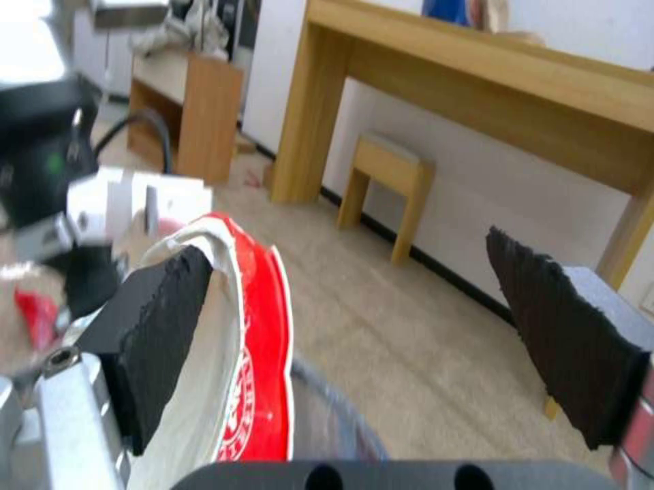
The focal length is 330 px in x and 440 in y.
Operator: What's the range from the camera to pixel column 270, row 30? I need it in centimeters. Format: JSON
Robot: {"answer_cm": 245}
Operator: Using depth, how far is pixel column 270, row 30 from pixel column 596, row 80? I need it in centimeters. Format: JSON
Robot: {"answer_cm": 209}
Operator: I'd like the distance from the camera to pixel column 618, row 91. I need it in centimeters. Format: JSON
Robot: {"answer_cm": 95}
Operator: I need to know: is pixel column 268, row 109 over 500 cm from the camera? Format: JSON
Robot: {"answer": false}
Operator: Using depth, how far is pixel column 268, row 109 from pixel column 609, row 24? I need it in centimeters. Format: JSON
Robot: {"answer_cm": 196}
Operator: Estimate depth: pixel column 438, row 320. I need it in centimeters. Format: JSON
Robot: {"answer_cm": 136}
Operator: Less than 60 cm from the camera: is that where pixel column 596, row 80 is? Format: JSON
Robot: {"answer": false}
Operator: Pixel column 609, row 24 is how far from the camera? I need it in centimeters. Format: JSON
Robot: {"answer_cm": 126}
